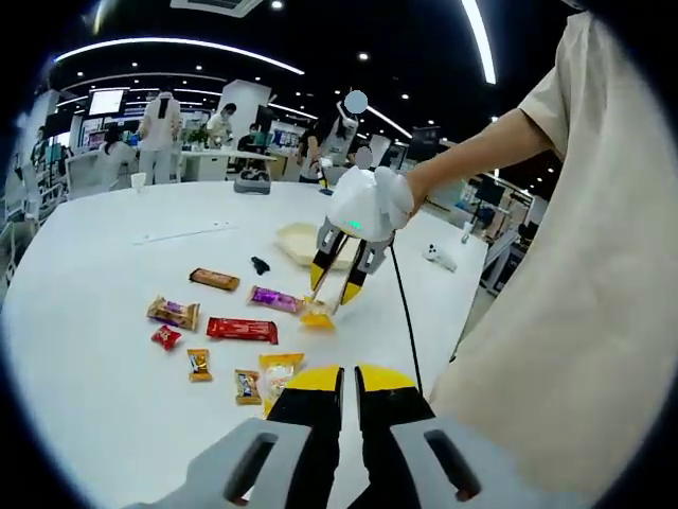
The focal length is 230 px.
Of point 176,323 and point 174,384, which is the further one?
point 176,323

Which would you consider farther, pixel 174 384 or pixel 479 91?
pixel 479 91

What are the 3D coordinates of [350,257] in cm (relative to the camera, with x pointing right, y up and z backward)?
(1.2, 1.0, -54.9)

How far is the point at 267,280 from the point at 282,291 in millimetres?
38

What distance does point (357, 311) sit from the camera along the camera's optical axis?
1.257 ft

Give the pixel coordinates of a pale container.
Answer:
(297, 242)

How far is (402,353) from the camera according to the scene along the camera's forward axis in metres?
0.316

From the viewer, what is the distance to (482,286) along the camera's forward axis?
2796mm

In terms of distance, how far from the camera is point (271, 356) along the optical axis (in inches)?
9.25

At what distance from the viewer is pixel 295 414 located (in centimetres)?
6.4

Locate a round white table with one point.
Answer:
(95, 350)

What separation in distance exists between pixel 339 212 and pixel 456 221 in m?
5.175

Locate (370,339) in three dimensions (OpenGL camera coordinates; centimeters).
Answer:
(3.8, -12.0, -32.7)

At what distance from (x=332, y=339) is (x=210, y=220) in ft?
1.584

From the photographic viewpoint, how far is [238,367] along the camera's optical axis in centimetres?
21.9

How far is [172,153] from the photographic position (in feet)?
5.553

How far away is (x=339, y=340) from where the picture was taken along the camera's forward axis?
31.0cm

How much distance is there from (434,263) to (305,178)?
1.283 meters

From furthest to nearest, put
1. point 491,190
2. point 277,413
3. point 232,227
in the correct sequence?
point 491,190, point 232,227, point 277,413
